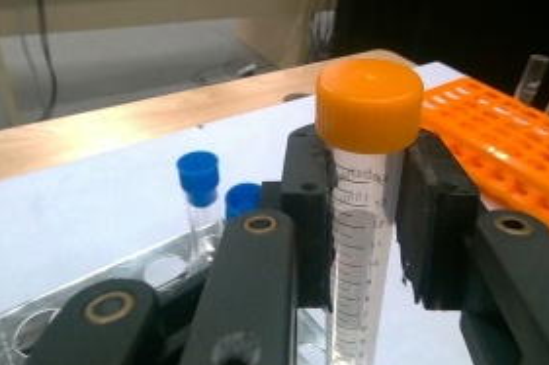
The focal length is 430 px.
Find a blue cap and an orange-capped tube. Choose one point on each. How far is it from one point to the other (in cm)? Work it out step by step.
Blue cap: at (196, 164), depth ≈ 16.6 cm
Orange-capped tube: at (376, 129), depth ≈ 8.7 cm
Offset in the image plane ≈ 6.0 cm
Depth offset = 16.6 − 8.7 = 7.9 cm
Distance = √(offset in the image plane² + depth offset²) = √(6.0² + 7.9²) = 9.9 cm
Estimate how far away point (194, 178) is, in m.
0.162
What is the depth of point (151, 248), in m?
0.281
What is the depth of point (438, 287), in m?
0.082
